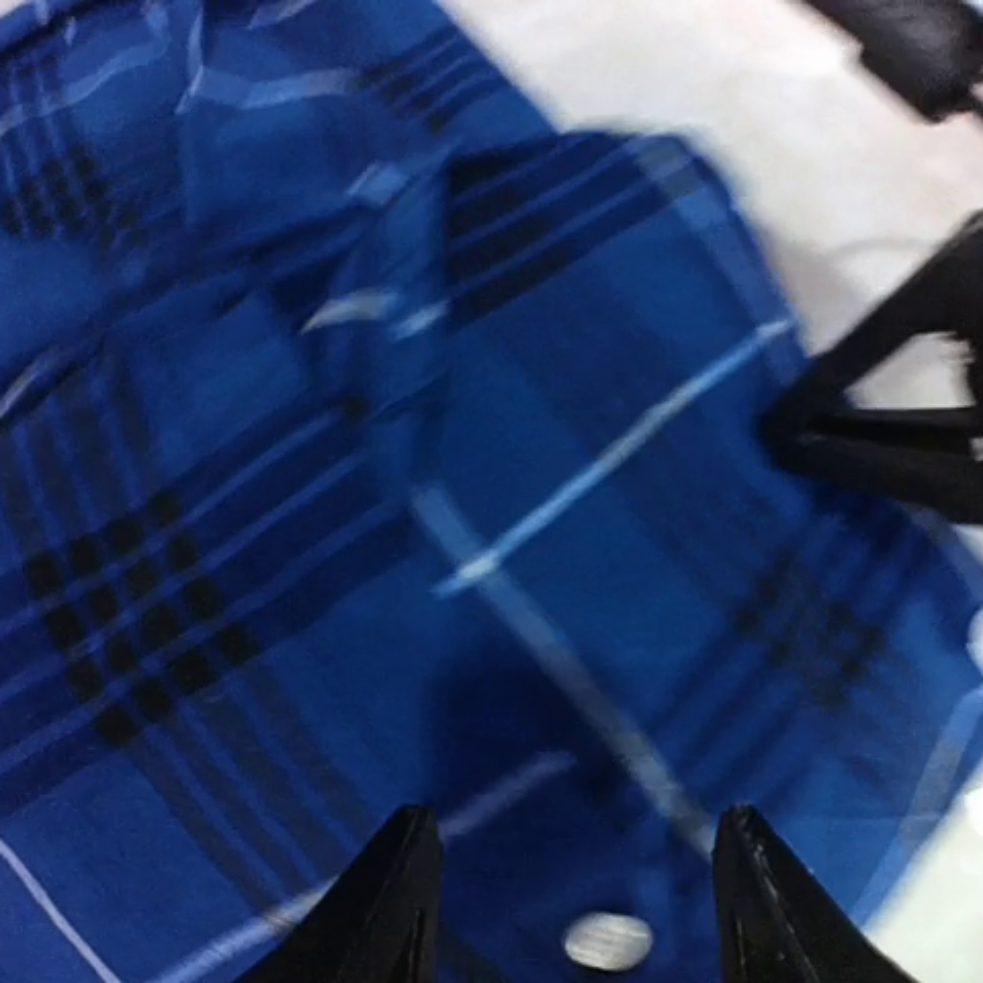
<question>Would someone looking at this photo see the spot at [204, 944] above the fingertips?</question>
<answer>No</answer>
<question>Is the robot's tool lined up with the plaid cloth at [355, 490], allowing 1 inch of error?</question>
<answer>No</answer>
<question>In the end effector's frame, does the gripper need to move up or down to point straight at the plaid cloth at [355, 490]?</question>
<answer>Up</answer>
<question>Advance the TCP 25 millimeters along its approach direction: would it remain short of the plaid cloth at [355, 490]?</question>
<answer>Yes</answer>
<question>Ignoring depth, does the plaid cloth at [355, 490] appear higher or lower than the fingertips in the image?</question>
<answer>Higher</answer>
